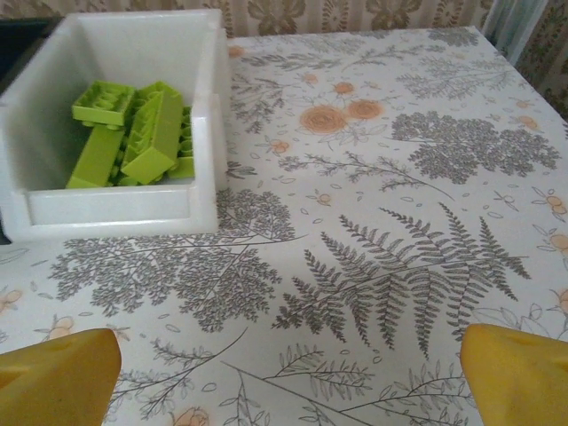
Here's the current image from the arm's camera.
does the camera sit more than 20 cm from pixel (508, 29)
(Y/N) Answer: Y.
